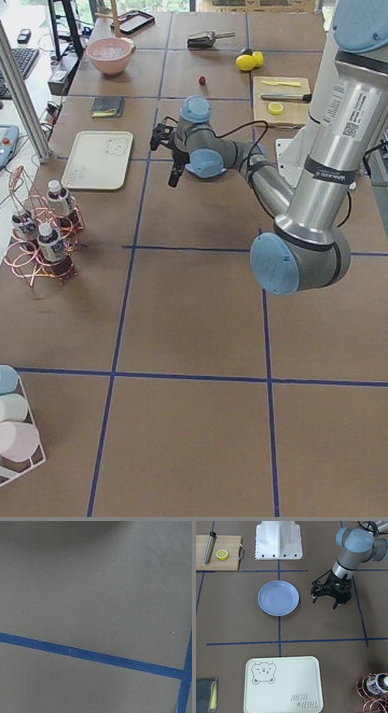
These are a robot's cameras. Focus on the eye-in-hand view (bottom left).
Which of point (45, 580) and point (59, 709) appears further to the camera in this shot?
point (45, 580)

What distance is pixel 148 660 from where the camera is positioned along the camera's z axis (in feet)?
1.44

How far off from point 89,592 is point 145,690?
0.394ft

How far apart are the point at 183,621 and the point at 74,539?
149 millimetres

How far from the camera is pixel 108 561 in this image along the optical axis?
1.544 feet

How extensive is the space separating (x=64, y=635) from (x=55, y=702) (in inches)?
2.79

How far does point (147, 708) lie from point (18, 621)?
16.5cm

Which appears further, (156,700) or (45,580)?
(45,580)

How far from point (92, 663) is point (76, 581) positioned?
91mm

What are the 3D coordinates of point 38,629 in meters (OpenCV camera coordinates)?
(-0.061, 0.014, 0.457)

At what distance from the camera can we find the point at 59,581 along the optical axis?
0.47 metres

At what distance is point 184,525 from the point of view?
18.68 inches

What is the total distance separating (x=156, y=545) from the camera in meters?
0.47

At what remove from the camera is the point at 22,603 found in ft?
1.53

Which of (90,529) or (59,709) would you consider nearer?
(59,709)

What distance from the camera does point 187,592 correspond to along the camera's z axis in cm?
45.5

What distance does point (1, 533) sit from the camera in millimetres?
488

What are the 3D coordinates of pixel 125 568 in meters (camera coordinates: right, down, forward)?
(0.032, -0.051, 0.467)

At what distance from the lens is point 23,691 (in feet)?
1.45

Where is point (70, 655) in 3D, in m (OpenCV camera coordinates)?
(-0.027, 0.040, 0.448)

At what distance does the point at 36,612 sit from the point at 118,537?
0.396 feet
